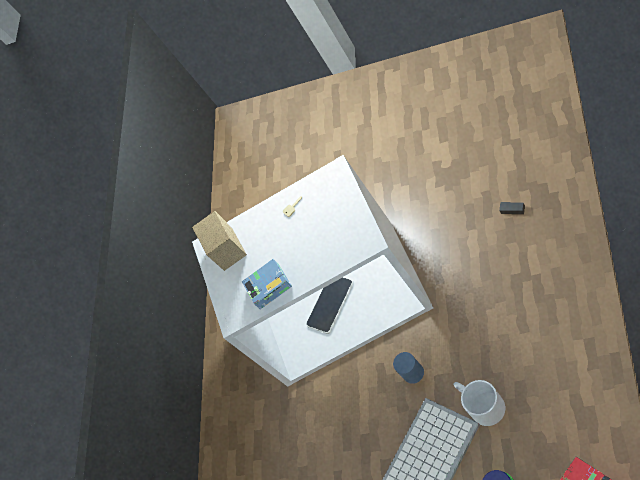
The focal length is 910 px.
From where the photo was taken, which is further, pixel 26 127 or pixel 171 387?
pixel 26 127

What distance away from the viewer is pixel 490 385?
1.825 meters

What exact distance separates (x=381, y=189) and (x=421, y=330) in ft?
1.306

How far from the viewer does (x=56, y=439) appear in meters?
3.300

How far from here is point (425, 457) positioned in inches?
73.71

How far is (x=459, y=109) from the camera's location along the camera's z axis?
2.257 metres

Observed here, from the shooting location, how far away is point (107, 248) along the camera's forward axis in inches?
76.01

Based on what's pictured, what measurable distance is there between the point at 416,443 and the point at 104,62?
9.332ft

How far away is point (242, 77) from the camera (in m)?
3.765

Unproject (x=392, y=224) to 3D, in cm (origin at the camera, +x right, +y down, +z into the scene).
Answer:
(17.4, -3.7, 218.1)

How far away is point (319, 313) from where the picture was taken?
212.0cm

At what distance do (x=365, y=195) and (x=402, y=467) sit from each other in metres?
0.572

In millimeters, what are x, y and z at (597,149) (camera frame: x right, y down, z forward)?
(906, -296, 2967)

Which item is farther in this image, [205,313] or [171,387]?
[205,313]

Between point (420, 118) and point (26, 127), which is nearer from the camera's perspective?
point (420, 118)

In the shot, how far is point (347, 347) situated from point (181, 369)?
1.284ft

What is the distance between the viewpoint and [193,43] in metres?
3.980
